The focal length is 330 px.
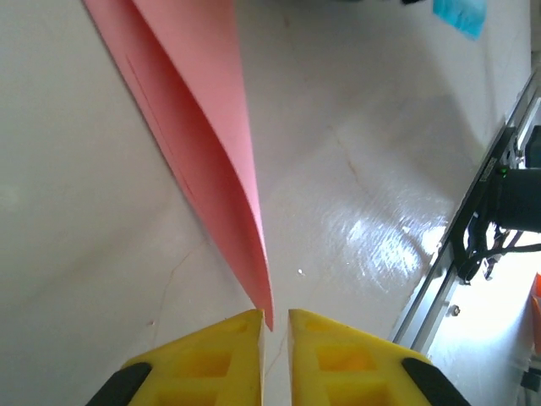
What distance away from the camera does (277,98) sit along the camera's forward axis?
0.13 m

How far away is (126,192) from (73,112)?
24 millimetres

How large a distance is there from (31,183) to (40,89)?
22 millimetres

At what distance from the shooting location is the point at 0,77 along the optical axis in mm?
73

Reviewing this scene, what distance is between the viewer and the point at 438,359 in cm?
28.2

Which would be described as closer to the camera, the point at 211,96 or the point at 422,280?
the point at 211,96

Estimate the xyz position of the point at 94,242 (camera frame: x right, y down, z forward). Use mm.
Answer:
(-47, 11, 89)

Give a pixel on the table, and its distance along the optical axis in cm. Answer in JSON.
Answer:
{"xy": [380, 169], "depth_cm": 19.0}

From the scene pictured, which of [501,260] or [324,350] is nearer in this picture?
[324,350]

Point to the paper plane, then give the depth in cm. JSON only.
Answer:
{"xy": [211, 127], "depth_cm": 10.5}

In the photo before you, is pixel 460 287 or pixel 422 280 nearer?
pixel 422 280

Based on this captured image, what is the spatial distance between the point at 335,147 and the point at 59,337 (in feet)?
0.42

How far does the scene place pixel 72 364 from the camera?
3.44 inches

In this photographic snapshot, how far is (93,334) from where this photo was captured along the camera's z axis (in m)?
0.09

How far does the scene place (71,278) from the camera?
86mm

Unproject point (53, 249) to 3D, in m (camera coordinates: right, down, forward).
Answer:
(-0.054, 0.012, 0.082)

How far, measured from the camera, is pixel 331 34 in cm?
14.9

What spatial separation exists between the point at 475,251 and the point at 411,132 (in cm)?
16.0

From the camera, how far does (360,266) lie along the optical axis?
18.3 centimetres
